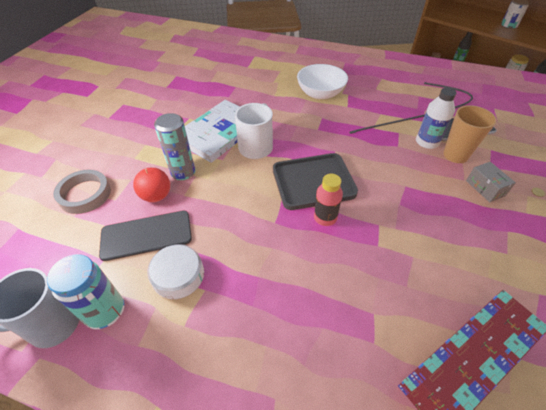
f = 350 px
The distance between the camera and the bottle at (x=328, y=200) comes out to 23.3 inches.
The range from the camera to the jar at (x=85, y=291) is 17.8 inches.
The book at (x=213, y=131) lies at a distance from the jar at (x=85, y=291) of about 17.9 inches.
